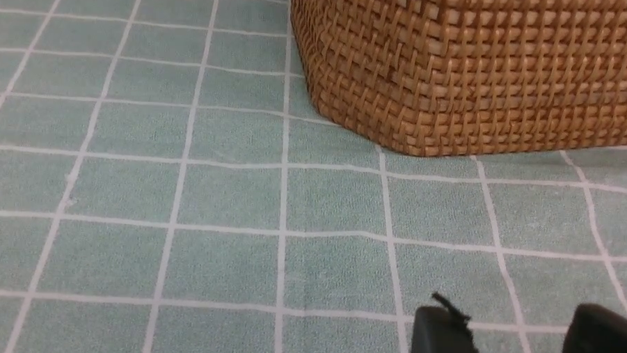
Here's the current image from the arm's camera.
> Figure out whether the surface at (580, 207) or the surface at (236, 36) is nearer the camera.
The surface at (580, 207)
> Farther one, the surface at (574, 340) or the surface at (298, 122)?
The surface at (298, 122)
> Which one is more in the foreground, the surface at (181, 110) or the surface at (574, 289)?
The surface at (574, 289)
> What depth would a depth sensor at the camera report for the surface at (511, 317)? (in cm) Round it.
25cm
